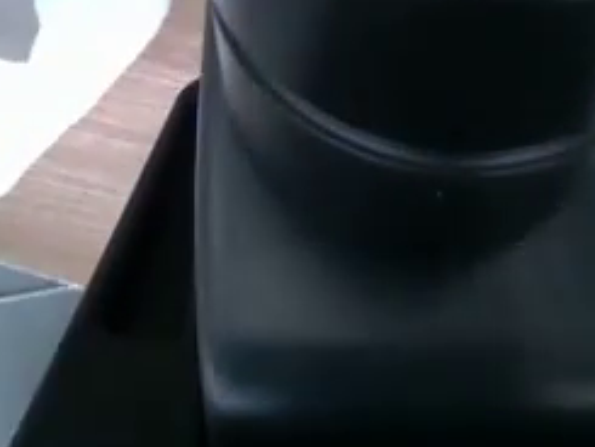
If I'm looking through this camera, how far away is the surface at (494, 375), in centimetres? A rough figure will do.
7
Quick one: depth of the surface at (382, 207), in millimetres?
62
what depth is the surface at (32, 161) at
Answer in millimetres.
456
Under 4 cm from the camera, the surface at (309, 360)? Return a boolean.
False
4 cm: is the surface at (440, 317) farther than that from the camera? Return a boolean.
True
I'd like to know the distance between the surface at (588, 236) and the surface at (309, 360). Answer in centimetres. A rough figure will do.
3
